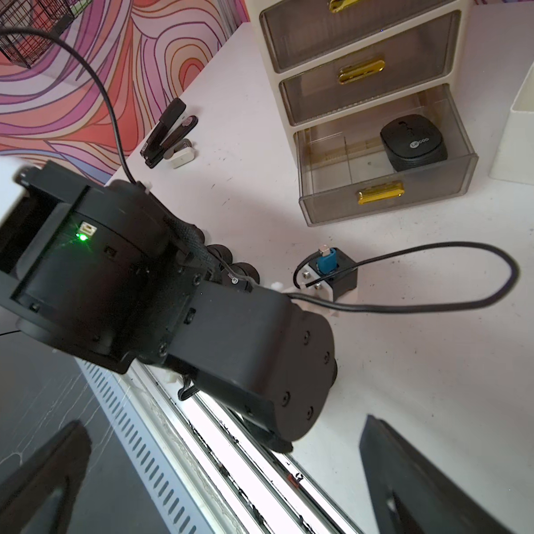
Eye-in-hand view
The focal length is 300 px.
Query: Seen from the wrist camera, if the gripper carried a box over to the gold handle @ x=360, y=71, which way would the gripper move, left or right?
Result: right
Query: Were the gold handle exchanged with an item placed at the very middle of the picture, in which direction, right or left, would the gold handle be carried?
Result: left
